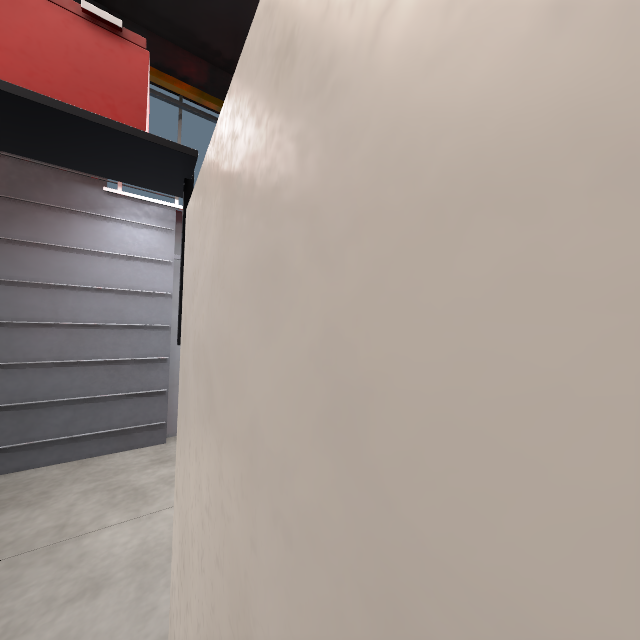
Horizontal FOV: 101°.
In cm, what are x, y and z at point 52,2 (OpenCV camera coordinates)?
(-110.3, -131.0, 107.8)

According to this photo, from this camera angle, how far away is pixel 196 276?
729 millimetres

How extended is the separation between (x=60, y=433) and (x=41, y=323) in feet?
3.610

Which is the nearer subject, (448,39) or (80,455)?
(448,39)

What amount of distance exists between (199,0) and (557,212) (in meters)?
4.563

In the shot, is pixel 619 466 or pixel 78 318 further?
pixel 78 318

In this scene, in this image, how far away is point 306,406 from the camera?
209mm

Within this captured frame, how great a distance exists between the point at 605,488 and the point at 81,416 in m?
3.748

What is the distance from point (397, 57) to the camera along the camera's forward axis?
0.143 meters

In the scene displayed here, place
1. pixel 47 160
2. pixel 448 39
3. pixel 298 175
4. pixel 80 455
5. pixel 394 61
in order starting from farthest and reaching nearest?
pixel 80 455 → pixel 47 160 → pixel 298 175 → pixel 394 61 → pixel 448 39

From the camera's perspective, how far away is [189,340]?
802 millimetres

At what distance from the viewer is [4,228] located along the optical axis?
2383 mm

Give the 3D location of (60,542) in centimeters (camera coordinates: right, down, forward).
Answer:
(-168.3, 144.3, 169.5)

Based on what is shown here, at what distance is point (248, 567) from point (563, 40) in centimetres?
46.8

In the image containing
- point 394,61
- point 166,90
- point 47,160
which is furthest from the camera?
point 166,90

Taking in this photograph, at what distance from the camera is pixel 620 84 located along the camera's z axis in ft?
0.241

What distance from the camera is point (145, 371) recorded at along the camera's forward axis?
2.977 metres

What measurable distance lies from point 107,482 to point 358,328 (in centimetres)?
322.9

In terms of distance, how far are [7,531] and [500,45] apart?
314.5cm

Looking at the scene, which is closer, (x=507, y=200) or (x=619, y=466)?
(x=619, y=466)

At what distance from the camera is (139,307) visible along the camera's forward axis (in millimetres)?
2943

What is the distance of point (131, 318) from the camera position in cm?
290.3

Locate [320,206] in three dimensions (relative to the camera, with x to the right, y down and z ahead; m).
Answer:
(0.000, -0.088, 0.203)
